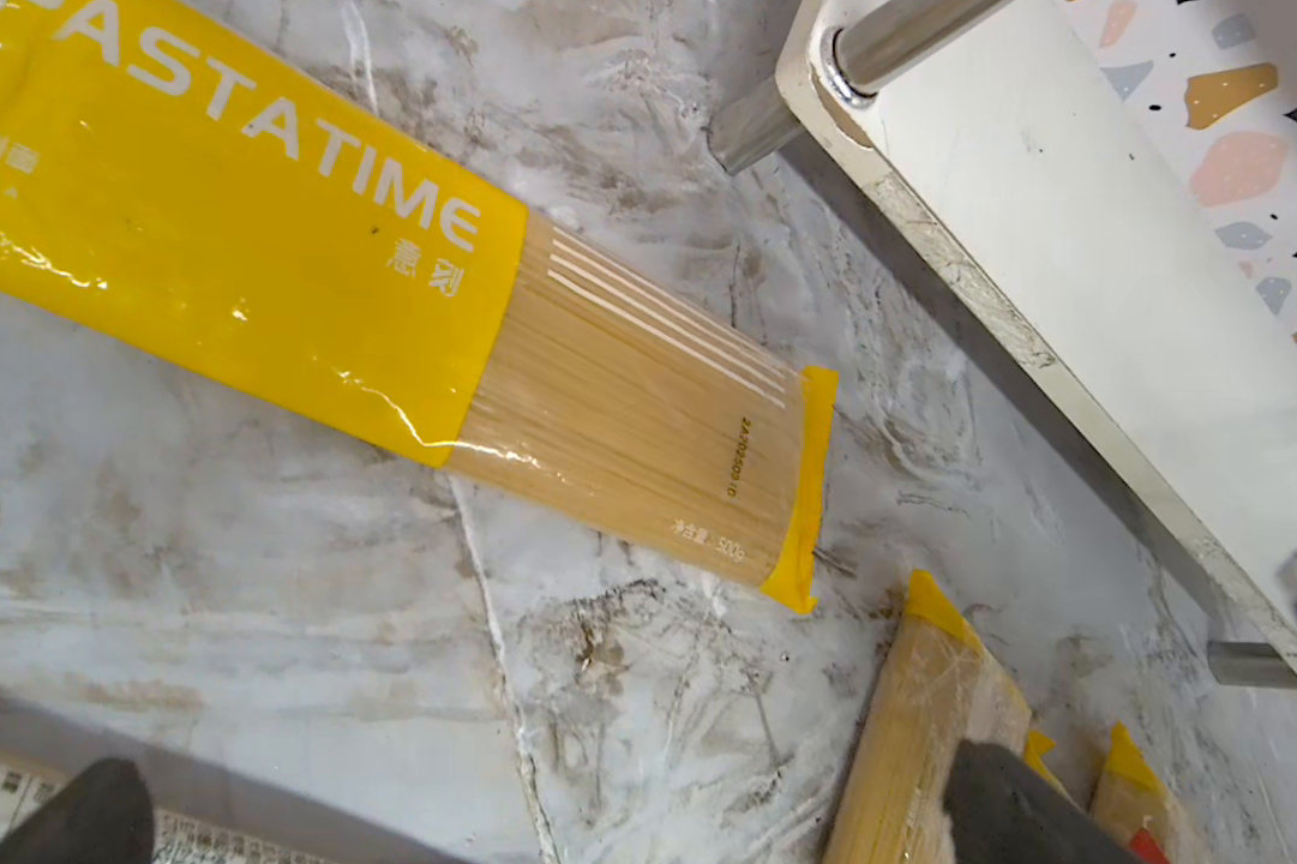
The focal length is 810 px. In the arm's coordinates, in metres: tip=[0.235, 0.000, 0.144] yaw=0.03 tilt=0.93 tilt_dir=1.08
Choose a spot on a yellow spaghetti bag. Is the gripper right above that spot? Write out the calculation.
Yellow spaghetti bag: at (100, 159)
Going straight down, the gripper lands at: (243, 708)
Gap right in the picture ≈ -0.051 m
Gap up in the picture ≈ 0.117 m
Picture right, in the arm's axes = (cos(yaw), sin(yaw)) = (cos(0.03), sin(0.03)) = (1.000, 0.030)
Picture up, in the arm's axes = (-sin(yaw), cos(yaw)) = (-0.030, 1.000)
Move = gap right × picture right + gap up × picture up = -0.051 × (1.000, 0.030) + 0.117 × (-0.030, 1.000) = (-0.055, 0.115) m
New position = tip + move = (0.235, 0.000) + (-0.055, 0.115) = (0.180, 0.115) m
Distance to move = √((-0.055)² + 0.115²) = 0.127 m
Lined up (within 0.02 m)? 0.127 ≥ 0.02, so no
